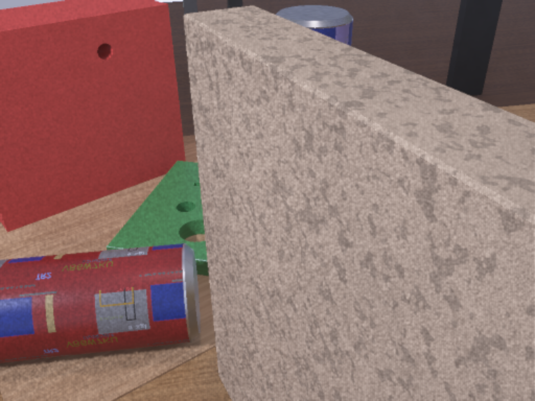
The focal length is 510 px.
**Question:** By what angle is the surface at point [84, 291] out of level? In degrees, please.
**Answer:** 37

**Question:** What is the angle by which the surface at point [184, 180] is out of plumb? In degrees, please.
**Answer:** 90

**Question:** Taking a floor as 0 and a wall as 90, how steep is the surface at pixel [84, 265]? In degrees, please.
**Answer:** 4

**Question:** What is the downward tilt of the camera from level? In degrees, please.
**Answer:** 32

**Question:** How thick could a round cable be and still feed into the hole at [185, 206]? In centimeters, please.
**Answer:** 1.4

